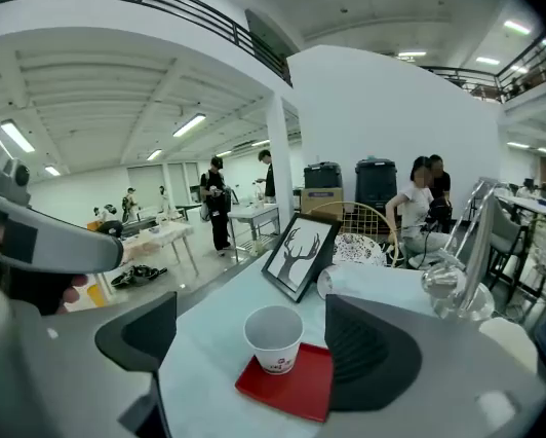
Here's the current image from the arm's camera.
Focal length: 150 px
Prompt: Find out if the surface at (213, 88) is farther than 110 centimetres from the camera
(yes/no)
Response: yes

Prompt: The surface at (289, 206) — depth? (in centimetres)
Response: ~259.8 centimetres

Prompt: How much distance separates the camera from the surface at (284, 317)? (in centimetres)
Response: ~19.3 centimetres

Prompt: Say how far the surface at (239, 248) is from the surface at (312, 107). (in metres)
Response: ~2.856 metres

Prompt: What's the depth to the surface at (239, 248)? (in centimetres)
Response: ~237.1 centimetres

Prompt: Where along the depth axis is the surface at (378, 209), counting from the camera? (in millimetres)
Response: ~1987 millimetres

